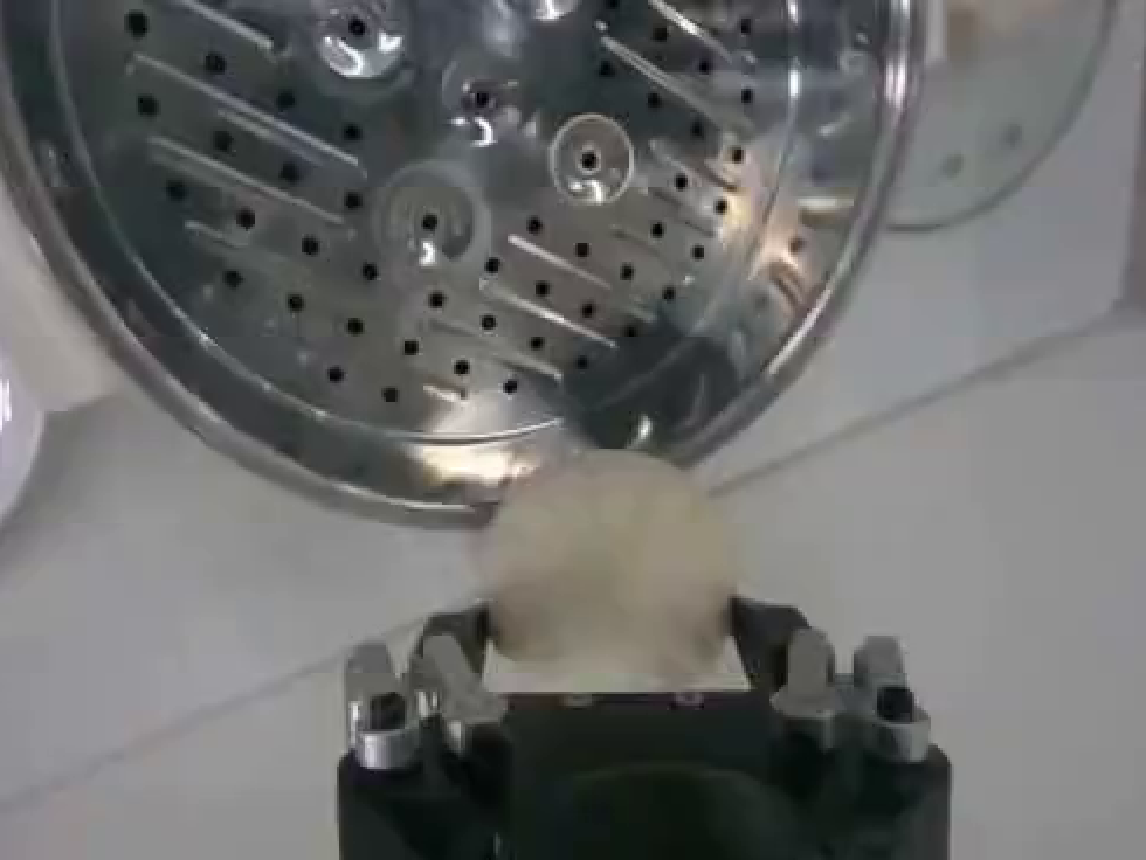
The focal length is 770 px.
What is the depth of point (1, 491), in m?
0.40
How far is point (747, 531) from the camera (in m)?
0.56
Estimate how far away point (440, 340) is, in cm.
32.9
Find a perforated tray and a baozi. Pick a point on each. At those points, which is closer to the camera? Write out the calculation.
Perforated tray: at (454, 202), depth ≈ 30.8 cm
Baozi: at (604, 562), depth ≈ 19.8 cm
Depths: 19.8 < 30.8
Closer to the camera: baozi
